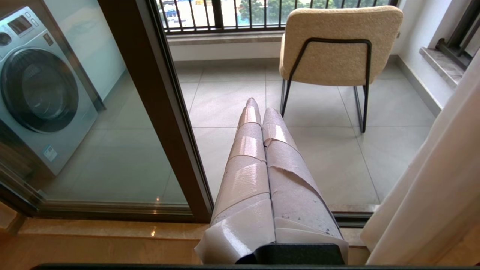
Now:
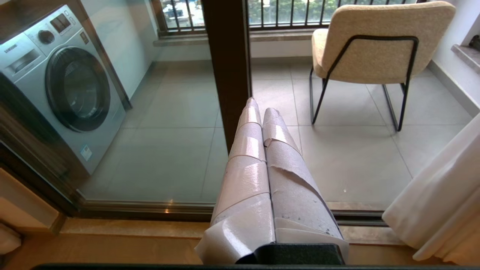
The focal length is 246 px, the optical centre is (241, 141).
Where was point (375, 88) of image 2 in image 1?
[346, 89]
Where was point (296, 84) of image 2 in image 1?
[269, 85]
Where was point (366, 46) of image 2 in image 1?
[322, 49]
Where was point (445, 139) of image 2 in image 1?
[408, 140]
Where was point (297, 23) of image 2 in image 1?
[271, 25]
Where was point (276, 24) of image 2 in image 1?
[251, 26]
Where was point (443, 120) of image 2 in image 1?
[408, 122]
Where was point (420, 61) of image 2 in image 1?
[376, 64]
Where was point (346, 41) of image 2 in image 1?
[302, 43]
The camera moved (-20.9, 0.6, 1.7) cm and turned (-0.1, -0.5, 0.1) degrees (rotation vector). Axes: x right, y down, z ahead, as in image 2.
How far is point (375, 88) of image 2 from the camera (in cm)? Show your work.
Match in image 1: (346, 89)
Lens distortion: small
Without the rotation = (346, 89) rotated by (0.1, 0.5, -0.1) degrees = (348, 88)
Shift in x = 348 − 375 = -27 px
Pixels from centre = 348 − 241 = 107 px
Depth = (focal length × move right − pixels from centre × move ahead) ÷ shift = (246 × (-20.9) − 107 × 1.7) ÷ (-27) = (-5141.4 − 181.9) ÷ (-27) = -5323.3 ÷ (-27) = 197.2 cm
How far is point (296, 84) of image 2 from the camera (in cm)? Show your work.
Match in image 1: (269, 85)
Lens distortion: small
Without the rotation = (269, 85) rotated by (0.1, 0.5, -0.1) degrees = (271, 84)
Shift in x = 271 − 296 = -25 px
Pixels from centre = 271 − 241 = 30 px
Depth = (focal length × move right − pixels from centre × move ahead) ÷ shift = (246 × (-20.9) − 30 × 1.7) ÷ (-25) = (-5141.4 − 51) ÷ (-25) = -5192.4 ÷ (-25) = 207.7 cm
